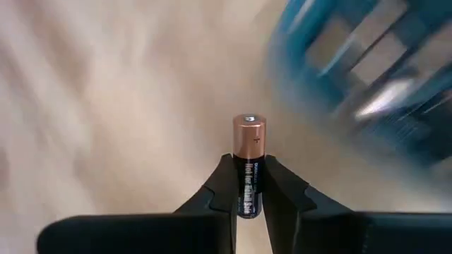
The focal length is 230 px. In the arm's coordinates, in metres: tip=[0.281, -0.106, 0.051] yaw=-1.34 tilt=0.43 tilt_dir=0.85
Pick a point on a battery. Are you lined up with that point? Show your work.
Battery: pixel (250, 123)
Spot straight below the gripper: (266, 152)
Error right in the image ≈ 0.003 m
Error up in the image ≈ 0.021 m
Image right, in the arm's axes = (cos(yaw), sin(yaw)) = (cos(-1.34), sin(-1.34)) = (0.229, -0.973)
Image up, in the arm's axes = (-sin(yaw), cos(yaw)) = (0.973, 0.229)
Move = error right · image right + error up · image up = 0.003 · (0.229, -0.973) + 0.021 · (0.973, 0.229) = (0.021, 0.002) m
New position = tip + move = (0.281, -0.106) + (0.021, 0.002) = (0.302, -0.104) m
Distance to move = √(0.021² + 0.002²) = 0.021 m
Lined up (within 0.02 m)? 0.021 ≥ 0.02, so no
